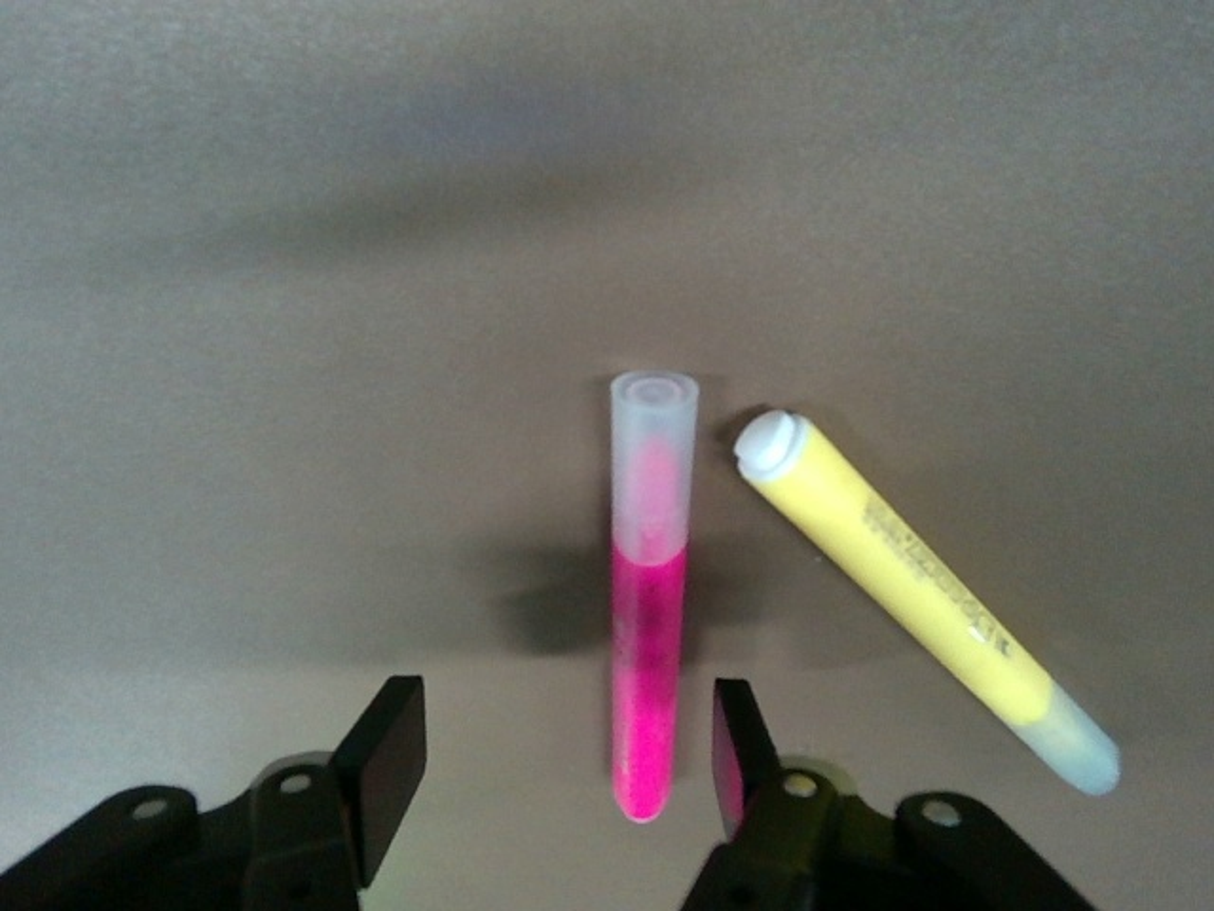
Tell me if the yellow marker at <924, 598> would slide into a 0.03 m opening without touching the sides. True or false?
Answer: True
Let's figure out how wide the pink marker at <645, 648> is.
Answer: About 0.016 m
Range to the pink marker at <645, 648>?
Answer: About 0.164 m
